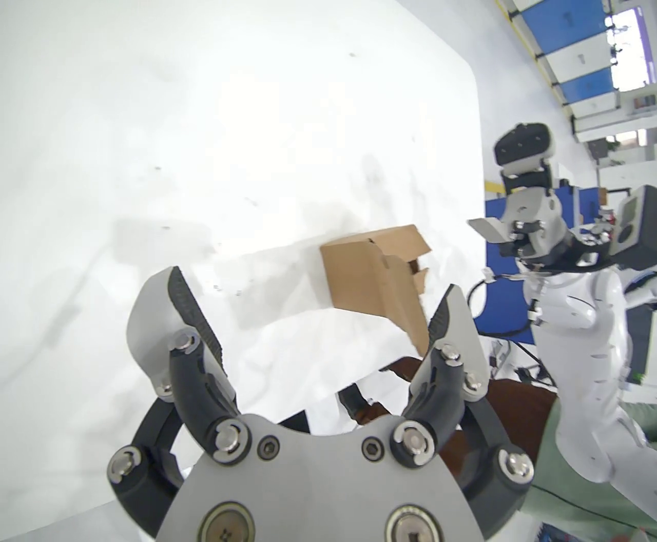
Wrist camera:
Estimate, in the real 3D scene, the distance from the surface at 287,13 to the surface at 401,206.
approx. 28.5cm
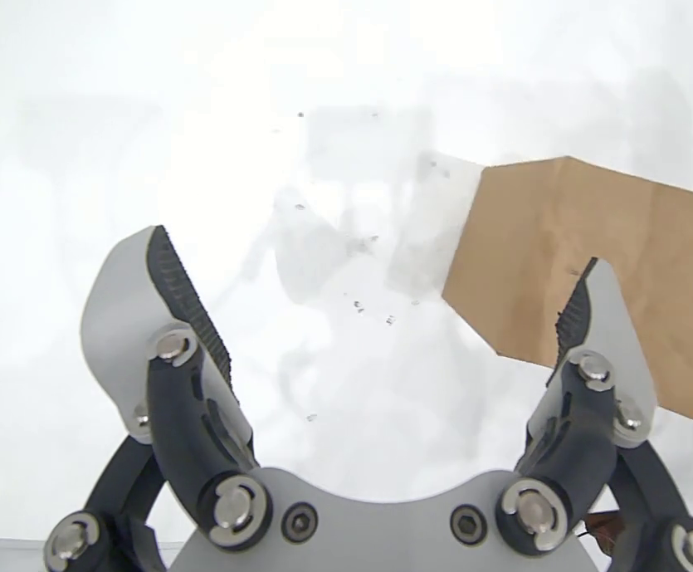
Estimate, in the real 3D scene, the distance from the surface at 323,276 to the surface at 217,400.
approx. 14.6cm
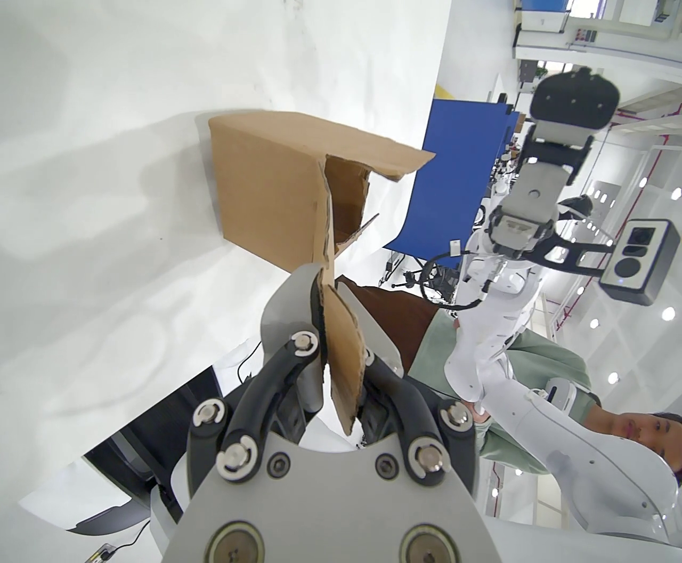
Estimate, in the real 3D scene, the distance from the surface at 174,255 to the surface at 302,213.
approx. 9.8cm
